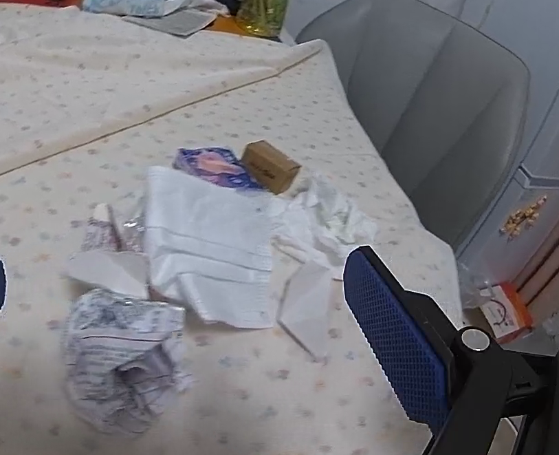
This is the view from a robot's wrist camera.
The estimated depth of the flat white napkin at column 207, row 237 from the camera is 26 cm.
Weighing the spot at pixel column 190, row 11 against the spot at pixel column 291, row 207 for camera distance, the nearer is the spot at pixel column 291, row 207.
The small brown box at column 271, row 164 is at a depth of 36 cm.
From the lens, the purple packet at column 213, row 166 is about 34 cm away.
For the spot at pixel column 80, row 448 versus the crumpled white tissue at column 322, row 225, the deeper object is the crumpled white tissue at column 322, row 225.
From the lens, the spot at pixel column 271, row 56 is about 59 cm away.
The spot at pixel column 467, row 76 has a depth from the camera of 66 cm.
